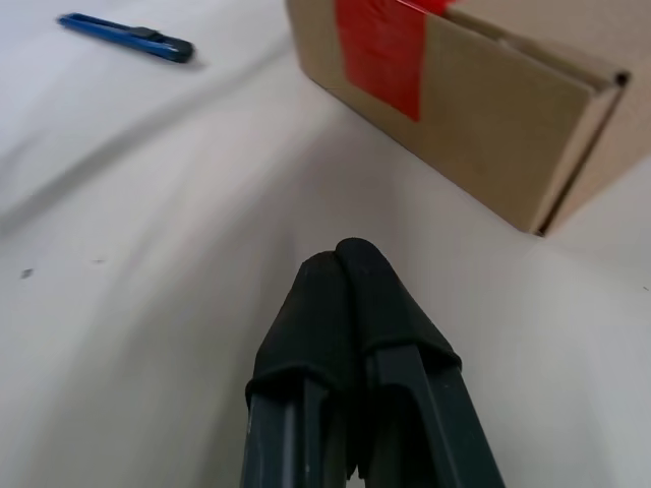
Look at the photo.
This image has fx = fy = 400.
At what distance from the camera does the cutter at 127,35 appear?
9.4 in
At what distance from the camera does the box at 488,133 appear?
4.9 in
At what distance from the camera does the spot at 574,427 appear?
3.7 in
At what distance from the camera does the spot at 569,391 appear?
4.0 in
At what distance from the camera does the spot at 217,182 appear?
6.5 in
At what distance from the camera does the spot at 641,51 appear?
3.6 in
